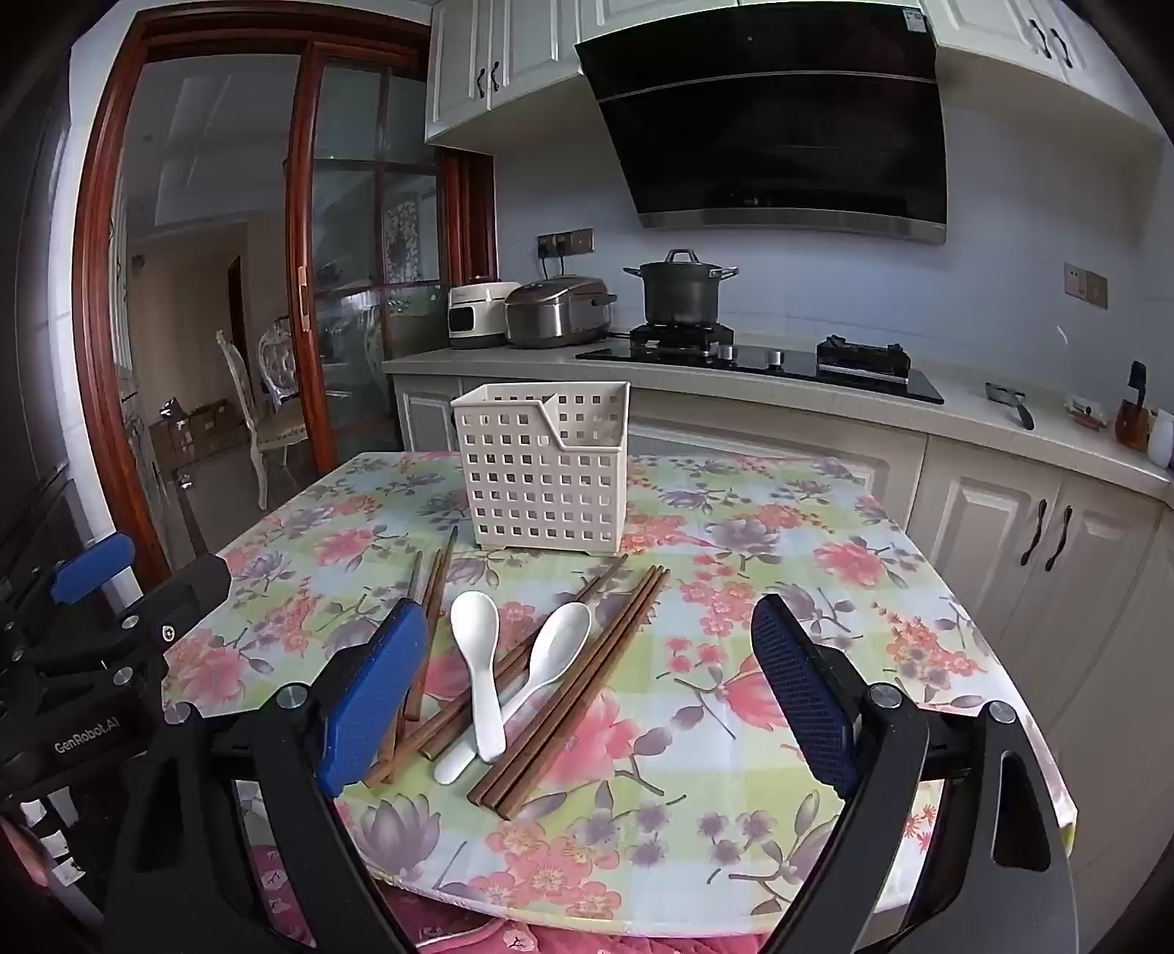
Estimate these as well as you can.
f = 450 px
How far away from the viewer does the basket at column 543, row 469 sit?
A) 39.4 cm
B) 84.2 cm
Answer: A
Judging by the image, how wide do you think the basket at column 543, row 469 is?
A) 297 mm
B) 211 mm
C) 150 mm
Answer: C
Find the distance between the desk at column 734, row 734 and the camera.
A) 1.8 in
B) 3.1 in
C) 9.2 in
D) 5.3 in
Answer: C
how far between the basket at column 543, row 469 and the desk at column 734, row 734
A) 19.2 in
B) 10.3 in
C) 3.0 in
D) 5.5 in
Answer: B
